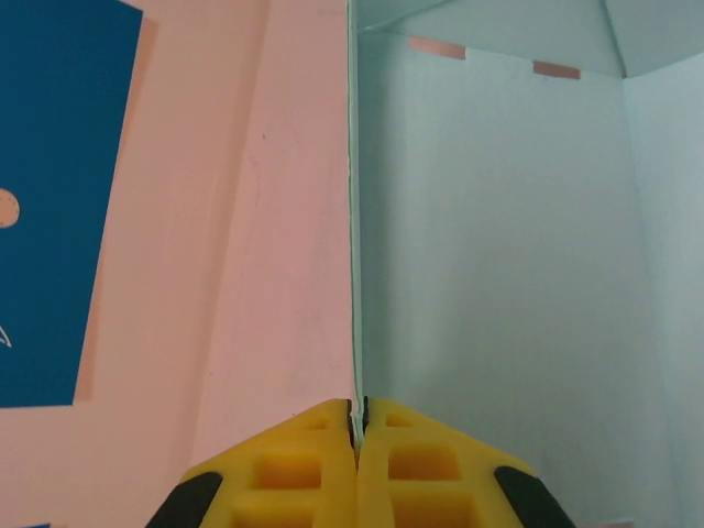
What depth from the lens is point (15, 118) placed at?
0.40m

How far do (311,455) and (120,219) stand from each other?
0.46 metres

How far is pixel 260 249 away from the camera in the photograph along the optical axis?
0.42 meters

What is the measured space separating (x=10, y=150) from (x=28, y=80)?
6.7 cm

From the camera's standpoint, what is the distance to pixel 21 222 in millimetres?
406

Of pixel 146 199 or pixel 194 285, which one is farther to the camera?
pixel 194 285

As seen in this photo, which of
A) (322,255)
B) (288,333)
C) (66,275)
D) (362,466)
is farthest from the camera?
(66,275)

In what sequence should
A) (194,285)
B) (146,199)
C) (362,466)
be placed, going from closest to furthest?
(362,466), (146,199), (194,285)

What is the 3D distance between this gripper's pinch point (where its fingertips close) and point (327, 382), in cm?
21.1

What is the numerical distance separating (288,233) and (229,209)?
0.16m

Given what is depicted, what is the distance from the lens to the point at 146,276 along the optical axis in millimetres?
472

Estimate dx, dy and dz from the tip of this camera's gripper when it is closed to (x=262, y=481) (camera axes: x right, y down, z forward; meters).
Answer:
(-0.015, -0.002, -0.028)

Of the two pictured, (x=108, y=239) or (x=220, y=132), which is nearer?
(x=108, y=239)

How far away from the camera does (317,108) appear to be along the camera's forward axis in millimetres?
369

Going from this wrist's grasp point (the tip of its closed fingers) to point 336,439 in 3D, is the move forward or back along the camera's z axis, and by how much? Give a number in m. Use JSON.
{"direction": "back", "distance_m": 0.020}

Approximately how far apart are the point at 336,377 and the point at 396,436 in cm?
22.4

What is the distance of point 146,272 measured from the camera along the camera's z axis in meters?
0.47

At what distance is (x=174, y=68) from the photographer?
0.47 meters

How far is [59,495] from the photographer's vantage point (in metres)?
0.45

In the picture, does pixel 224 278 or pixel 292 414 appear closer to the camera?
pixel 292 414

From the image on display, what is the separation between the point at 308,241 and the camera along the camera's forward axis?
0.35m

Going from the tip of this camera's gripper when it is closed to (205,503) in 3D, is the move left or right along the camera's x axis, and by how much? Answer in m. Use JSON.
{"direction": "left", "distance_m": 0.021}

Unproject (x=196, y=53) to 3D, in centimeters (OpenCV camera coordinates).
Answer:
(-17.3, -23.3, 47.6)

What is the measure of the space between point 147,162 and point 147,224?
0.220 feet

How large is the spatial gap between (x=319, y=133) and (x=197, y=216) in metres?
0.21

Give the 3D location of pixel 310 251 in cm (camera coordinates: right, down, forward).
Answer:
(-3.3, -1.0, 34.3)

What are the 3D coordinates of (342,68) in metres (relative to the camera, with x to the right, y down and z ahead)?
(-0.008, -0.155, 0.343)
